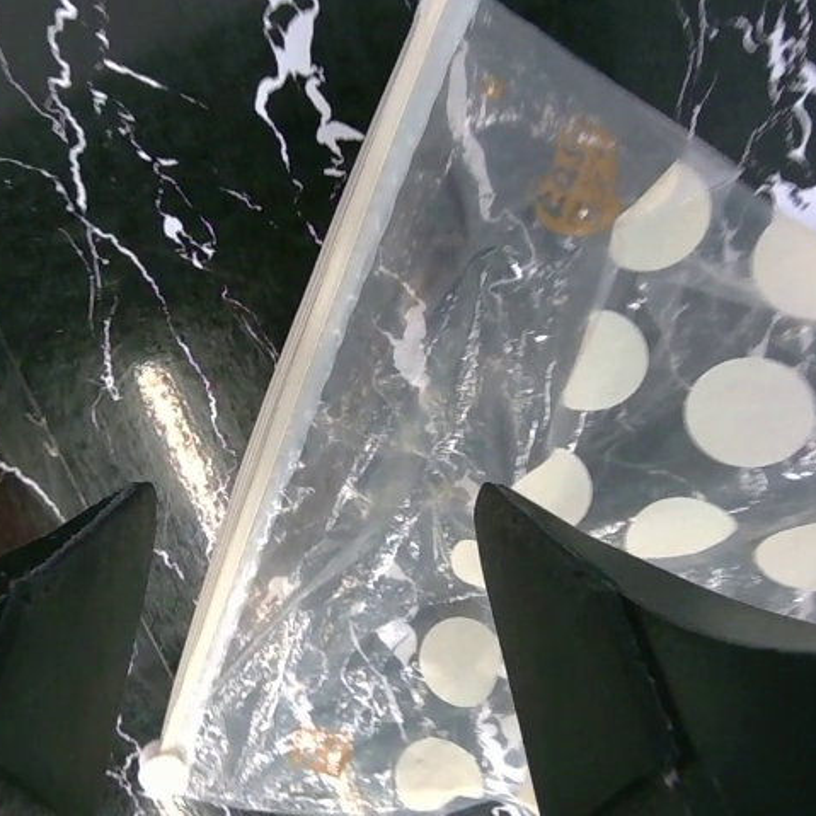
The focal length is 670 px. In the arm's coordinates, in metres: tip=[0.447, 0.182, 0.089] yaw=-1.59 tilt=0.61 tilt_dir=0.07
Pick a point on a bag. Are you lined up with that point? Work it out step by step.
Bag: pixel (559, 309)
Where the gripper would land if it went straight down: (331, 413)
Gap right in the picture ≈ 0.072 m
Gap up in the picture ≈ 0.034 m
Picture right, in the arm's axes = (cos(yaw), sin(yaw)) = (cos(-1.59), sin(-1.59)) = (-0.019, -1.000)
Picture up, in the arm's axes = (-sin(yaw), cos(yaw)) = (1.000, -0.019)
Move = gap right × picture right + gap up × picture up = 0.072 × (-0.019, -1.000) + 0.034 × (1.000, -0.019) = (0.033, -0.073) m
New position = tip + move = (0.447, 0.182) + (0.033, -0.073) = (0.480, 0.109) m
Length of the move = √(0.033² + (-0.073)²) = 0.080 m
Lined up (within 0.02 m)? 0.080 ≥ 0.02, so no
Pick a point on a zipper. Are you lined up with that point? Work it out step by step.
Zipper: pixel (203, 649)
Where the gripper would land if it went straight down: (331, 413)
Gap right in the picture ≈ -0.040 m
Gap up in the picture ≈ -0.073 m
Picture right, in the arm's axes = (cos(yaw), sin(yaw)) = (cos(-1.59), sin(-1.59)) = (-0.019, -1.000)
Picture up, in the arm's axes = (-sin(yaw), cos(yaw)) = (1.000, -0.019)
Move = gap right × picture right + gap up × picture up = -0.040 × (-0.019, -1.000) + (-0.073) × (1.000, -0.019) = (-0.072, 0.041) m
New position = tip + move = (0.447, 0.182) + (-0.072, 0.041) = (0.375, 0.223) m
Length of the move = √((-0.072)² + 0.041²) = 0.083 m
Lined up (within 0.02 m)? 0.083 ≥ 0.02, so no
